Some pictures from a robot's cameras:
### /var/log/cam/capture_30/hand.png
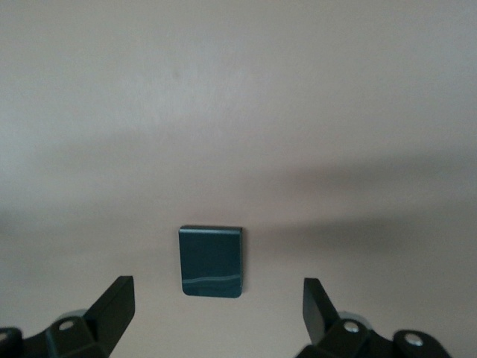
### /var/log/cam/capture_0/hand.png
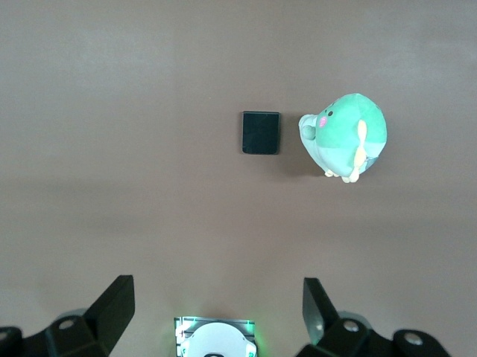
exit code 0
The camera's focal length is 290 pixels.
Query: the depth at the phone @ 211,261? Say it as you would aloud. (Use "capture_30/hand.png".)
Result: thirty-three centimetres
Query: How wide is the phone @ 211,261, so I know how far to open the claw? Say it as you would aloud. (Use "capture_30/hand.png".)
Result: seven centimetres
